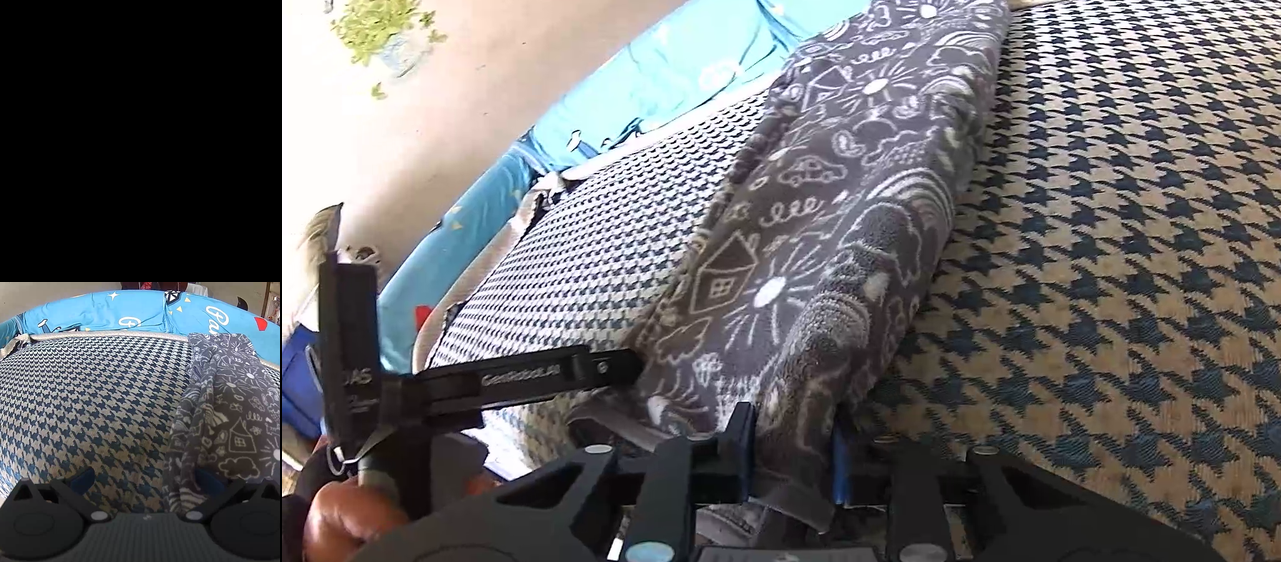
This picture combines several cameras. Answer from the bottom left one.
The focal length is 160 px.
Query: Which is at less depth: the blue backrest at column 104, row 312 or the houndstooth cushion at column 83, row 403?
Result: the houndstooth cushion
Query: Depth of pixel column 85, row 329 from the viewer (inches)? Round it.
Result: 20in
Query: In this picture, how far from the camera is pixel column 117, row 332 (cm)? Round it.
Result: 48cm
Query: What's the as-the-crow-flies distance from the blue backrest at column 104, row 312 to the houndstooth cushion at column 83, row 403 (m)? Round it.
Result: 0.43m
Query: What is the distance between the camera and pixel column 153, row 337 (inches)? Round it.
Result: 18in
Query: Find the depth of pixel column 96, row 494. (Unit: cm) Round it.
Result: 15cm
